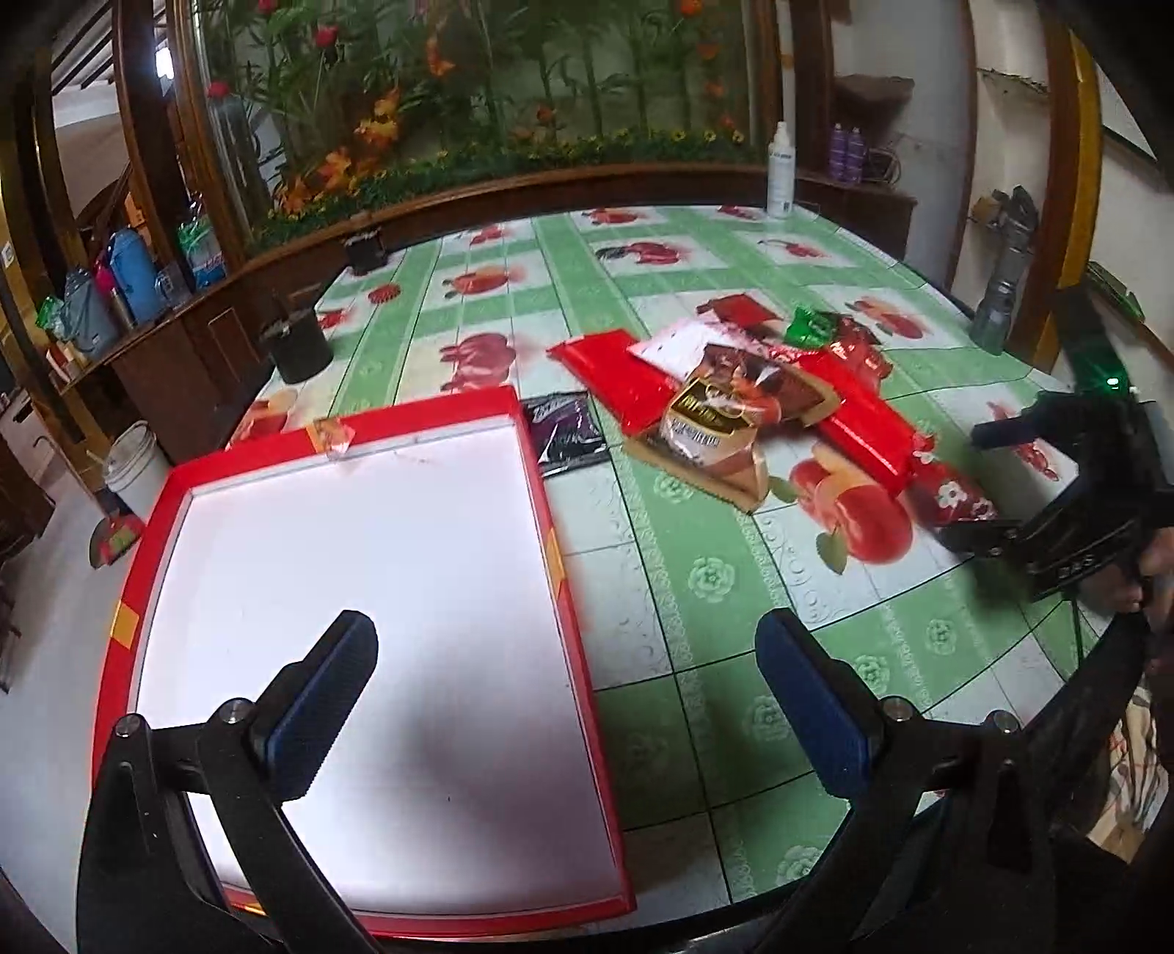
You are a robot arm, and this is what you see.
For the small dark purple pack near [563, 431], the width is 4 cm.
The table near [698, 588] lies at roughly 19 cm from the camera.
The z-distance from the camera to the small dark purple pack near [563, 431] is 26 cm.
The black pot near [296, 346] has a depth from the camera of 35 cm.
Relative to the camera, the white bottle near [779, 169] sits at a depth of 54 cm.
